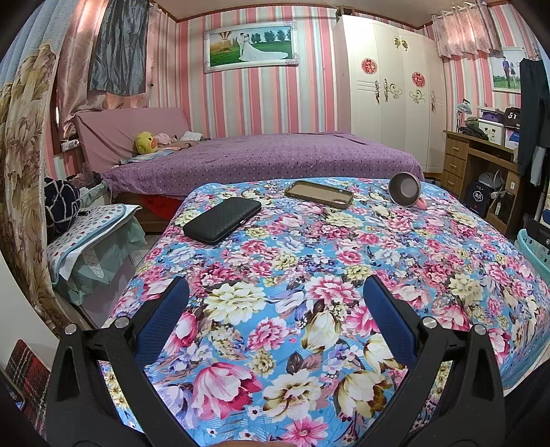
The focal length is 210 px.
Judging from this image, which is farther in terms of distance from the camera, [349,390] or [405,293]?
[405,293]

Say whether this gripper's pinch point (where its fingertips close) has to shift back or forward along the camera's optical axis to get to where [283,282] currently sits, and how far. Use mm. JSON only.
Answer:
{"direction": "forward", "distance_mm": 112}

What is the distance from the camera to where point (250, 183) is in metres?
0.558

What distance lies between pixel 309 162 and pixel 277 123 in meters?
2.017

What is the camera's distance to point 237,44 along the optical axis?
7.286 feet

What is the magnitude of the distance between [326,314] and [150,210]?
1.309 m

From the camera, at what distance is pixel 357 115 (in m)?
2.140

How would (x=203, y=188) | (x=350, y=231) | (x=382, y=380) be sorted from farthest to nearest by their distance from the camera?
1. (x=203, y=188)
2. (x=350, y=231)
3. (x=382, y=380)

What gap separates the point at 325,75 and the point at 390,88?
37.68 inches

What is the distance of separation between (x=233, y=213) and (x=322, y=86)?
2.920 m

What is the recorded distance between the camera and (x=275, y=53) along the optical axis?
229.7 cm

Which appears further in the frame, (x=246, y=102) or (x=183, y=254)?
(x=246, y=102)

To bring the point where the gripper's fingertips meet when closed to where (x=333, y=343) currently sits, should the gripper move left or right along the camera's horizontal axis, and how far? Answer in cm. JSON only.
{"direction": "right", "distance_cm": 5.5}

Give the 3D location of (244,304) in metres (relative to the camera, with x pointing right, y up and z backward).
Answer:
(-0.032, -0.090, -0.209)

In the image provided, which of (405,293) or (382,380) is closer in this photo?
(382,380)

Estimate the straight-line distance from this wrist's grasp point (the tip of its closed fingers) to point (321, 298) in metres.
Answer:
0.115

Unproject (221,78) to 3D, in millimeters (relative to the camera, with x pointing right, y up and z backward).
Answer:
(-761, 1990, -2467)

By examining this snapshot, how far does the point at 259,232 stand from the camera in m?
0.346

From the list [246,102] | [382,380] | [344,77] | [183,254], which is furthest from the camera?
[246,102]

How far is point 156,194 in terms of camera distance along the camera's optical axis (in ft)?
3.700

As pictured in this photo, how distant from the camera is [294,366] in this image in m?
0.150

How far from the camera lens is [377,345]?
6.14 inches

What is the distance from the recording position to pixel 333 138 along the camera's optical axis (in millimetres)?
1817

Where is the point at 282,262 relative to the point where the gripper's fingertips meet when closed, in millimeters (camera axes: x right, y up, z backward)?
(10, -23, -149)

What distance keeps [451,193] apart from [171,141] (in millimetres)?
3186

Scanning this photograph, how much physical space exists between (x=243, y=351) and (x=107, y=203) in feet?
4.720

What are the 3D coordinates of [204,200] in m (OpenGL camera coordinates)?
(-0.161, 0.041, -0.466)
